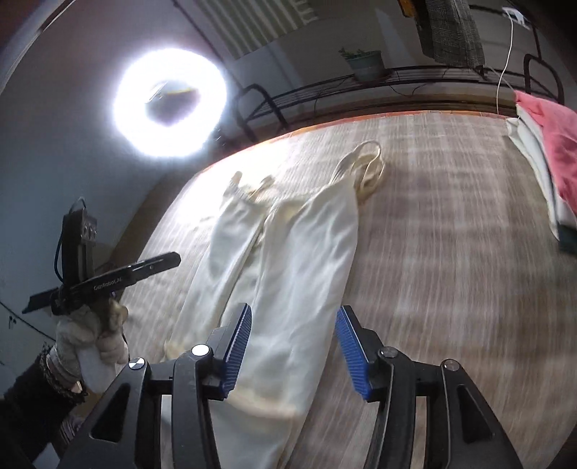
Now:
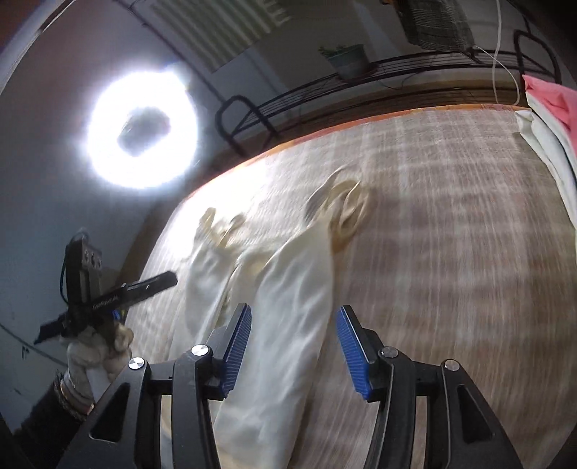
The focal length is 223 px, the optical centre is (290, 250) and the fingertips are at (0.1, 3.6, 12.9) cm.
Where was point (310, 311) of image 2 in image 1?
[341, 241]
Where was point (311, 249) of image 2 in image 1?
[342, 195]
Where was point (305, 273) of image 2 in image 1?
[338, 212]
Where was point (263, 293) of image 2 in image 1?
[296, 231]
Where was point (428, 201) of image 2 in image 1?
[430, 173]
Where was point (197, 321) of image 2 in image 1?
[222, 264]
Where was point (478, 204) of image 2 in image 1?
[469, 178]
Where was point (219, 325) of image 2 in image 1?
[246, 265]
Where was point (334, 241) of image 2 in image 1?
[357, 195]
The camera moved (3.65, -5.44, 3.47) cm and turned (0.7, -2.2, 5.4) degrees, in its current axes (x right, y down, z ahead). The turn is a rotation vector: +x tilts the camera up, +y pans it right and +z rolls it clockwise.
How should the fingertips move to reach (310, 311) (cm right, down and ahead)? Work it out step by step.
Same point in image 1: (341, 241)
Lens distortion: small
Without the rotation = (341, 241) rotated by (-0.7, 2.2, -5.4) degrees = (349, 238)
Disparity in y = 238 − 311 = -73 px
Pixels from centre = 238 − 250 = -12 px
Depth = (focal length × move down − pixels from centre × move ahead) / disparity = (223 × (-5.44) − (-12) × 3.47) / (-73) = (-1213.12 − (-41.64)) / (-73) = -1171.48 / (-73) = 16.0 cm
Right of the camera = (x − centre x) × depth / focal length = (310 − 290) × 16.0 / 223 = 1.4 cm
Down from the camera = (y − centre y) × depth / focal length = (311 − 250) × 16.0 / 223 = 4.4 cm
From the fingertips = (right, down, depth) − fingertips = (1.4, 4.4, 16.0) − (0.1, 3.6, 12.9) = (1.3, 0.8, 3.1) cm
Between the fingers? no
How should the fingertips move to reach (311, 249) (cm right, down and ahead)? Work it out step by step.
Same point in image 1: (342, 195)
Lens distortion: small
Without the rotation = (342, 195) rotated by (-0.7, 2.2, -5.4) degrees = (346, 192)
Disparity in y = 192 − 249 = -57 px
Pixels from centre = 192 − 250 = -58 px
Depth = (focal length × move down − pixels from centre × move ahead) / disparity = (223 × (-5.44) − (-58) × 3.47) / (-57) = (-1213.12 − (-201.26)) / (-57) = -1011.86 / (-57) = 17.8 cm
Right of the camera = (x − centre x) × depth / focal length = (311 − 290) × 17.8 / 223 = 1.7 cm
Down from the camera = (y − centre y) × depth / focal length = (249 − 250) × 17.8 / 223 = -0.1 cm
From the fingertips = (right, down, depth) − fingertips = (1.7, -0.1, 17.8) − (0.1, 3.6, 12.9) = (1.6, -3.7, 4.9) cm
Between the fingers? no
